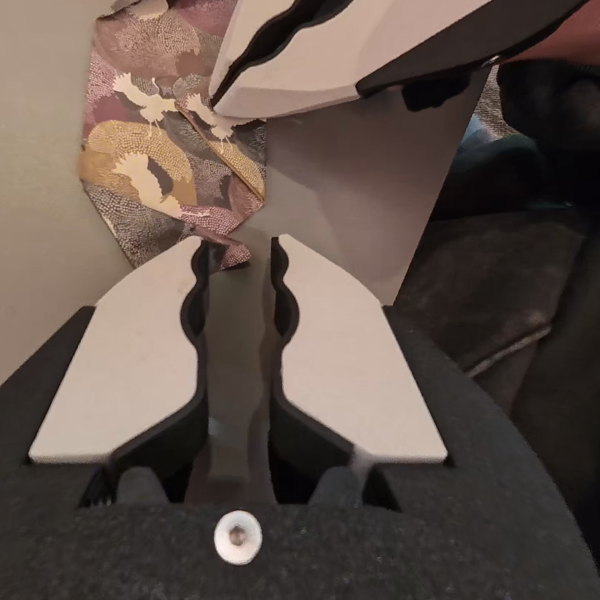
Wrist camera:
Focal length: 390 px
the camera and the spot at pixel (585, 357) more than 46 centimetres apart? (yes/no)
No
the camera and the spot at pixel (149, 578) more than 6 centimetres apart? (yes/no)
No
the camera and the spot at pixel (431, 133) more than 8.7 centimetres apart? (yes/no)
Yes
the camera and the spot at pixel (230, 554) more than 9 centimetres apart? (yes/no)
No
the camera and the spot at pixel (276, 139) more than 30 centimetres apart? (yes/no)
No
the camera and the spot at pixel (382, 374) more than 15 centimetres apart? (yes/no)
No
